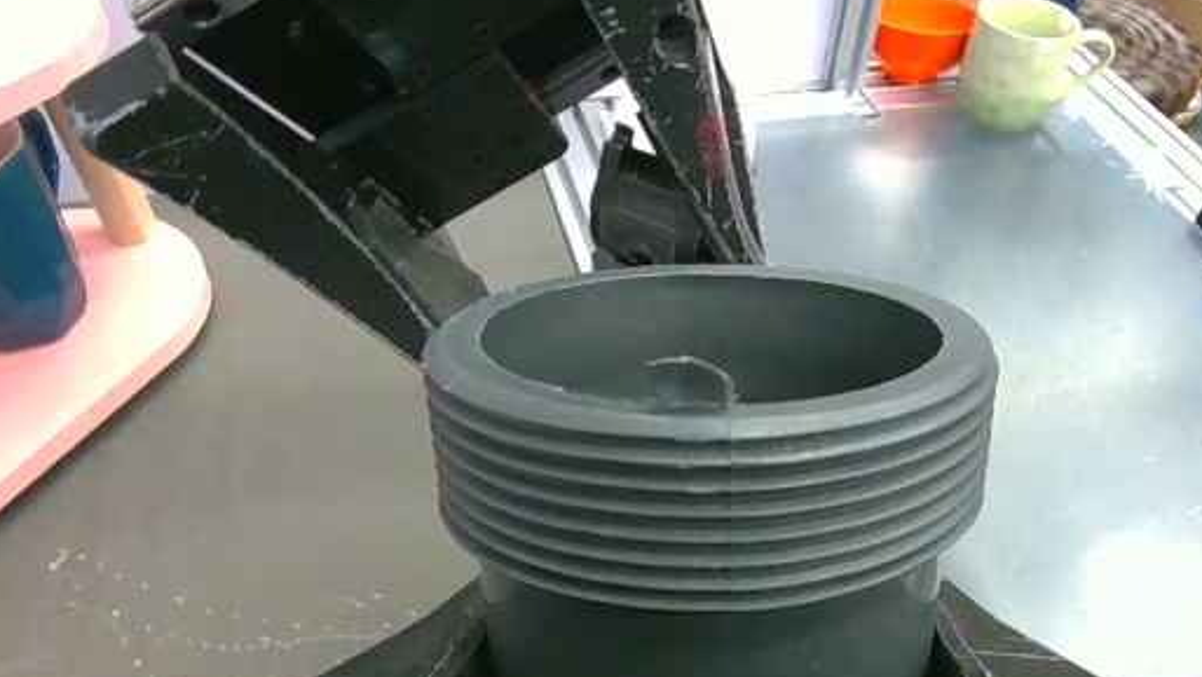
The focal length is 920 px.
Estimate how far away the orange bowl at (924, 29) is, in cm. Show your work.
Actual size: about 7.7 cm
Edges: (880, 31), (963, 45)
Size in the image = sqrt((963 - 880)^2 + (45 - 31)^2) = 84 px
Distance = focal length * actual size / size in the image = 920 * 7.7 / 84 = 84.3 cm
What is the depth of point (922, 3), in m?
0.858
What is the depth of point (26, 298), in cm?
49.9
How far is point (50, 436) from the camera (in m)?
0.487
